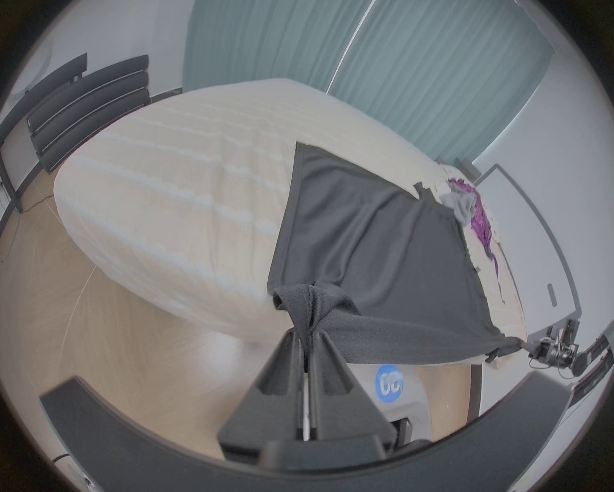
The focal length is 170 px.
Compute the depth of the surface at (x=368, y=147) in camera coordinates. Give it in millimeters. 500
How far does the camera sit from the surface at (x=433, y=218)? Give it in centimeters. 39.9
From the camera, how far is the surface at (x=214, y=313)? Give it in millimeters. 202
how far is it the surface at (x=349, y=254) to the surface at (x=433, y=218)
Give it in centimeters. 36.6
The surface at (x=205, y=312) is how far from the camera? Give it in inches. 8.3
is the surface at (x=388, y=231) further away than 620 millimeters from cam no
